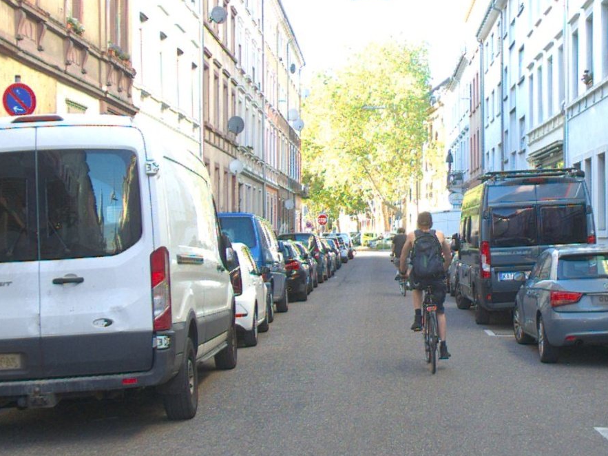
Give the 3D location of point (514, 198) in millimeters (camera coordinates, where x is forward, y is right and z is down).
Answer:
(18703, 3569, -477)

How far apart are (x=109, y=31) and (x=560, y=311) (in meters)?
15.8

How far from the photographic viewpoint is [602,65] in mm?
28093

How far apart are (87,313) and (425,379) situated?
4.38m

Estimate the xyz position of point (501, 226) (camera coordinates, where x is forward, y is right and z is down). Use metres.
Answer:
(18.69, 3.35, -0.03)

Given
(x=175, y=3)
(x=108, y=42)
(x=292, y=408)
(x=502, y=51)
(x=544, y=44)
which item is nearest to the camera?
(x=292, y=408)

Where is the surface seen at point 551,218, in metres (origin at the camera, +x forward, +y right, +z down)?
(18.65, 4.22, -0.15)

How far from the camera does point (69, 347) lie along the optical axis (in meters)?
8.86

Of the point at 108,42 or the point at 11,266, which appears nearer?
the point at 11,266

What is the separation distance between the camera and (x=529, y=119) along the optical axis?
136 ft

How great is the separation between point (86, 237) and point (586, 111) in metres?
23.4

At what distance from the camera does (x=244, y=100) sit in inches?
2020

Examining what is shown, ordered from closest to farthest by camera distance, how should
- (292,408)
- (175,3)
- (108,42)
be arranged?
(292,408) < (108,42) < (175,3)

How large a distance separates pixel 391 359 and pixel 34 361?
19.8 feet

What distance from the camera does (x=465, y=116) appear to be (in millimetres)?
72418

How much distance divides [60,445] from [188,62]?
2838cm

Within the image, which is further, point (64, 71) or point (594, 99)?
point (594, 99)

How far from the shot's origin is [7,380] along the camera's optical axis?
900 cm

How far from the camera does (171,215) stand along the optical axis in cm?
927

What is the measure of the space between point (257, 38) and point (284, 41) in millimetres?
17008

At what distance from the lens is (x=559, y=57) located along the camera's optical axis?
34708 millimetres

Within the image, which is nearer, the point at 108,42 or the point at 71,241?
the point at 71,241

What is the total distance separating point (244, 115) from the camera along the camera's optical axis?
168ft
